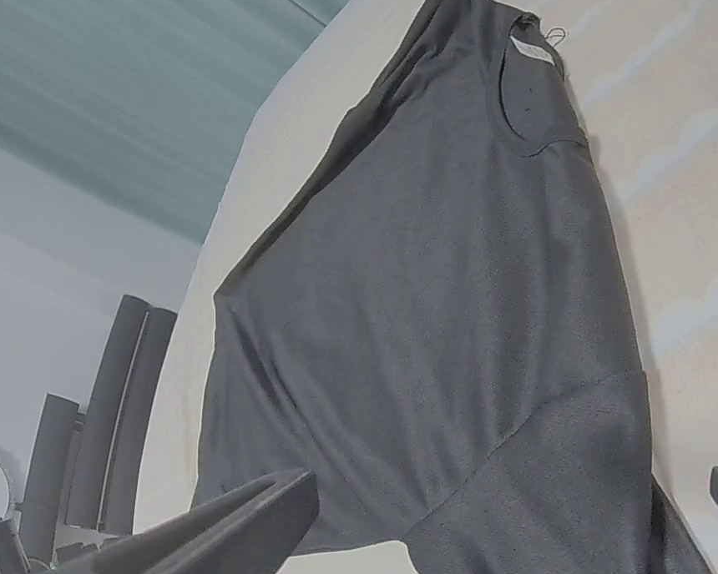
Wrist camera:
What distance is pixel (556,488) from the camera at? It's roughly 155 mm from the lens.
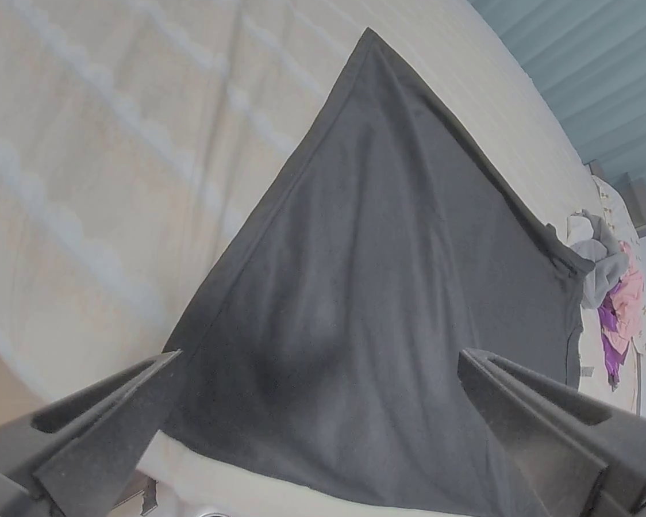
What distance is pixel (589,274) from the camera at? It's roughly 502 mm from the lens.
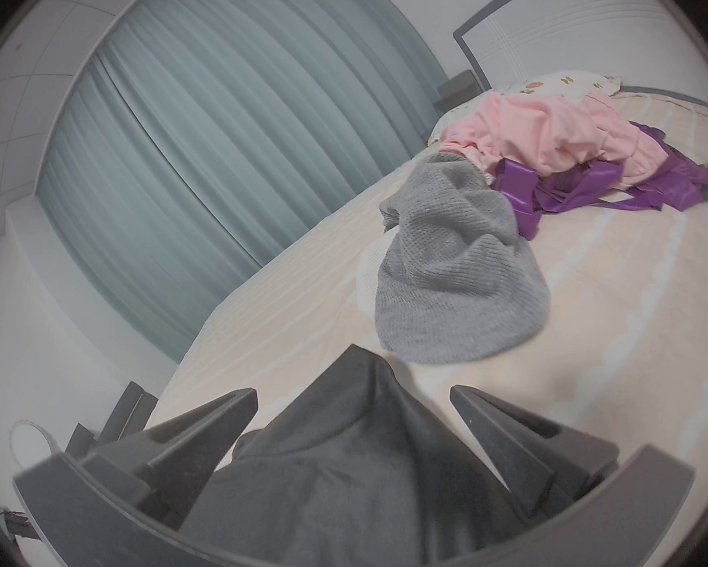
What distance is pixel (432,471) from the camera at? It's roughly 87 mm from the lens.
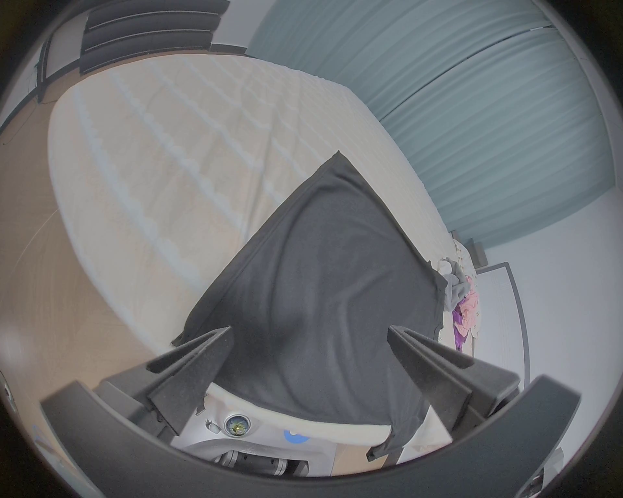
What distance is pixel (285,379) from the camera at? It's roughly 150 mm from the lens.
